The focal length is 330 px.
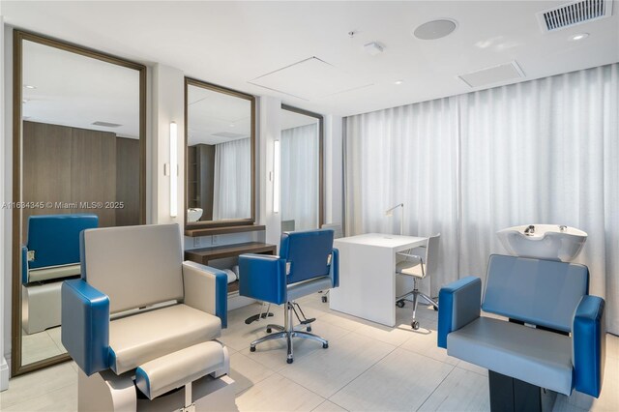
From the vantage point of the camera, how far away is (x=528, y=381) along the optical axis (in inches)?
60.7

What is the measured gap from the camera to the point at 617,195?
2908mm

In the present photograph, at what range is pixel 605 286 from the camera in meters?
2.96

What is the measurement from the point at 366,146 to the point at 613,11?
2844 mm

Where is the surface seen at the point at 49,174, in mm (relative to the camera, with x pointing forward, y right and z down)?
(2475, -1932, -234)

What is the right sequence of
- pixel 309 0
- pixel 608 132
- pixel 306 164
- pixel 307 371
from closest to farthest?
pixel 309 0 < pixel 307 371 < pixel 608 132 < pixel 306 164

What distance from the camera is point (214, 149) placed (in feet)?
11.5

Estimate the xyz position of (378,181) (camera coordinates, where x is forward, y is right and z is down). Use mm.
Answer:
(4520, 940, -335)

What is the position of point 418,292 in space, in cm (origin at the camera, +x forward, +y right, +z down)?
(348, 114, 91)

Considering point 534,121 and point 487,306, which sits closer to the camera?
point 487,306

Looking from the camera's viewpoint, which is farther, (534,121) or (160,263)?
(534,121)

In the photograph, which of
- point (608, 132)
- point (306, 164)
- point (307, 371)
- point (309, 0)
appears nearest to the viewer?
point (309, 0)

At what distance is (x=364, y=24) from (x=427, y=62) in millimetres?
897

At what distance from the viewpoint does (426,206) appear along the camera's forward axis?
4070 mm

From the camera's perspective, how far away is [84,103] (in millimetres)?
2689

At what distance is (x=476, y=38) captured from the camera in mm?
2443

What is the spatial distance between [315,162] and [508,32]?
2811 millimetres

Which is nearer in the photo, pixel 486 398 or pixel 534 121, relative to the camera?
pixel 486 398

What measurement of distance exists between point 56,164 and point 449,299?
287 cm

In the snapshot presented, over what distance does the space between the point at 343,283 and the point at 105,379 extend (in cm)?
233

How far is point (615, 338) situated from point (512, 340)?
2003 mm

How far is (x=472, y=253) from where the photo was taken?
3.71 metres

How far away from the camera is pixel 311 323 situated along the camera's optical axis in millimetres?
3260
